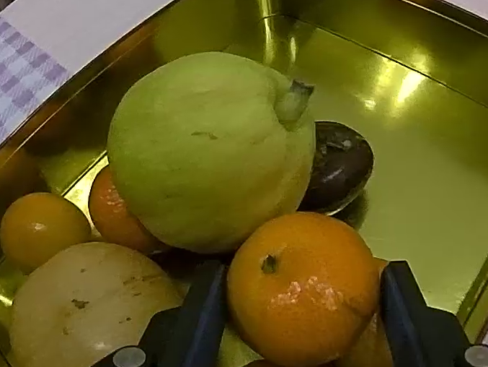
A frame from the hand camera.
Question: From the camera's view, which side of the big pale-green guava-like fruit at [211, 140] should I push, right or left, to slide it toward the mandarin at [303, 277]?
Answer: left

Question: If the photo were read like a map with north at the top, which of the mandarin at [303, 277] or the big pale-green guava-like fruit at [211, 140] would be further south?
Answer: the mandarin

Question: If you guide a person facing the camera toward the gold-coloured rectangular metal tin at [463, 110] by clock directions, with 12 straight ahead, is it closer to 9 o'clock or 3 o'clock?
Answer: 9 o'clock

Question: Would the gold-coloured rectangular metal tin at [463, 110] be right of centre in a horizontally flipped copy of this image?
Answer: no

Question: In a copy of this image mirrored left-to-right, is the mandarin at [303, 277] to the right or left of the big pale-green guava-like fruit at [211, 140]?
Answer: left

